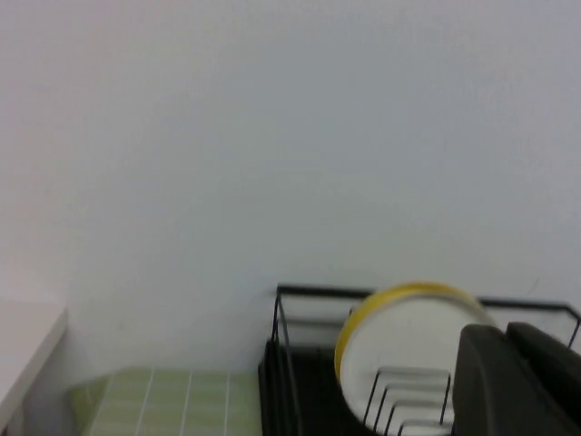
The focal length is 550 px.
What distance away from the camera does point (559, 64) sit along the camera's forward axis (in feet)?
2.167

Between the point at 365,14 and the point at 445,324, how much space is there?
0.367 meters

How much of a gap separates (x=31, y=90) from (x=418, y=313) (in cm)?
51.4

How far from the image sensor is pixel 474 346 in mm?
102

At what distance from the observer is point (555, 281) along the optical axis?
0.756m

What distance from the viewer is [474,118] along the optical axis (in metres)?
0.676

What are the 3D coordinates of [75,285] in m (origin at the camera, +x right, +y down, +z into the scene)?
(-0.278, 0.079, 0.724)

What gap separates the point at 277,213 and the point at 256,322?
0.160 metres

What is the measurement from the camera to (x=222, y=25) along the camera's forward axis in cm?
62.7

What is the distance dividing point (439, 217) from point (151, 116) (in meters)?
0.385

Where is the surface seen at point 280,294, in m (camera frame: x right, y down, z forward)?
(-0.010, 0.093, 0.736)

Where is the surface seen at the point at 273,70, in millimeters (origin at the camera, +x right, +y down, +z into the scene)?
(-16, -182, 645)

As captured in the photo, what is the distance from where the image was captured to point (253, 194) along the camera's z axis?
69.3 cm

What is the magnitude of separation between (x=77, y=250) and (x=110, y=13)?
29.3cm

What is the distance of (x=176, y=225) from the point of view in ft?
2.305

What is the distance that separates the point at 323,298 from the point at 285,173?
0.612 ft

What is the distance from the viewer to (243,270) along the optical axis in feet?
2.389

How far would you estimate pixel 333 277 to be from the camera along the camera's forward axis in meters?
0.738

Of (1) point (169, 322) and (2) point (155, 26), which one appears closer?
(2) point (155, 26)
